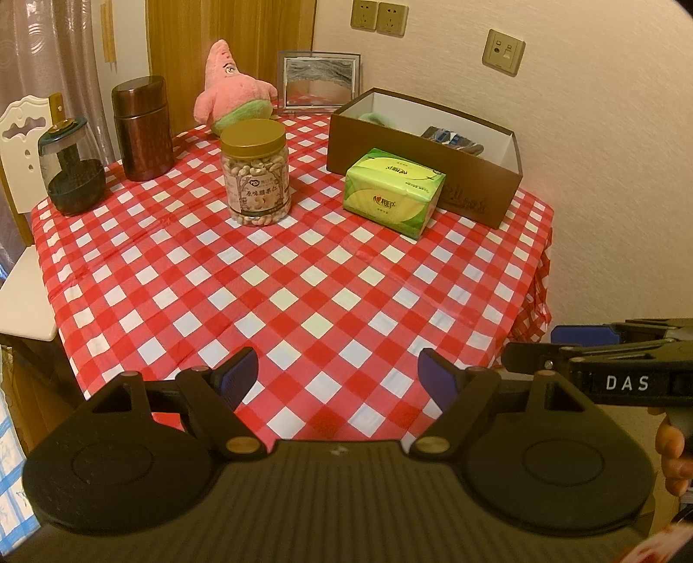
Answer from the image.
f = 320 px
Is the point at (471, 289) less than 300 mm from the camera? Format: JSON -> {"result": false}
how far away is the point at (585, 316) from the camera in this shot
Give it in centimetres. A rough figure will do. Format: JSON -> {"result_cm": 68}
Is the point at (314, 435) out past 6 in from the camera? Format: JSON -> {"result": true}
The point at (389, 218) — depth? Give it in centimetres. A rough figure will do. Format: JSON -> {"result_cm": 48}
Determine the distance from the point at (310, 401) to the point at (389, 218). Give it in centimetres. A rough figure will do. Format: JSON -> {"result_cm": 29}
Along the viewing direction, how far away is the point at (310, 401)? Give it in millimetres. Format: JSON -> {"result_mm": 304}
